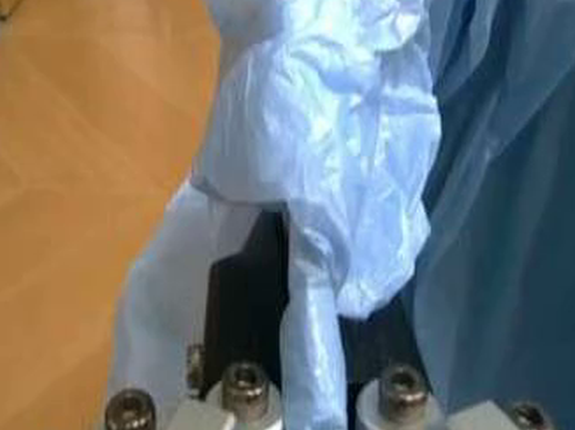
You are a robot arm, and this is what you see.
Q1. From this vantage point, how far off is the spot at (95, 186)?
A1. 79.8 cm

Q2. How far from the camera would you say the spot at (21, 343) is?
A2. 62.2 cm

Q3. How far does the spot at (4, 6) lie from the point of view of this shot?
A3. 108.4 cm

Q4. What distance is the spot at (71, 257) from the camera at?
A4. 71.0 cm

